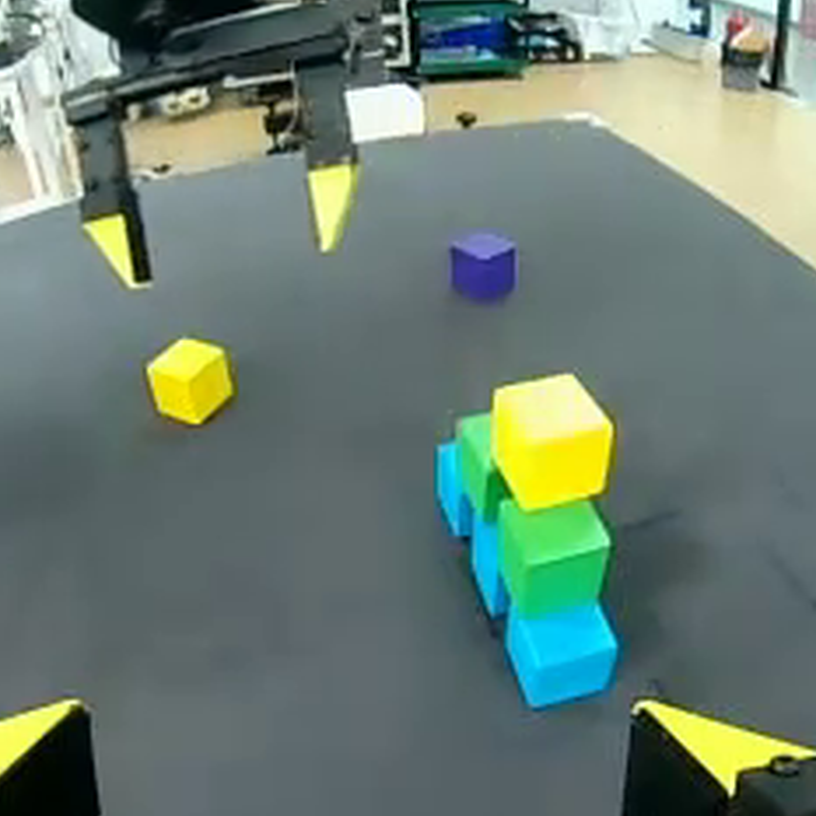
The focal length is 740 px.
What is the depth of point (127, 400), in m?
0.399
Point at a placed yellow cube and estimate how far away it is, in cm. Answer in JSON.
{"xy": [190, 376], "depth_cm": 36.6}
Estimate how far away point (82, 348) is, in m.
0.446
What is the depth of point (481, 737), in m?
0.243
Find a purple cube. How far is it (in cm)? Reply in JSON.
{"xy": [485, 260], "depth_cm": 43.8}
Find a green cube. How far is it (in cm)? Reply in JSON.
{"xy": [555, 551], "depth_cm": 22.8}
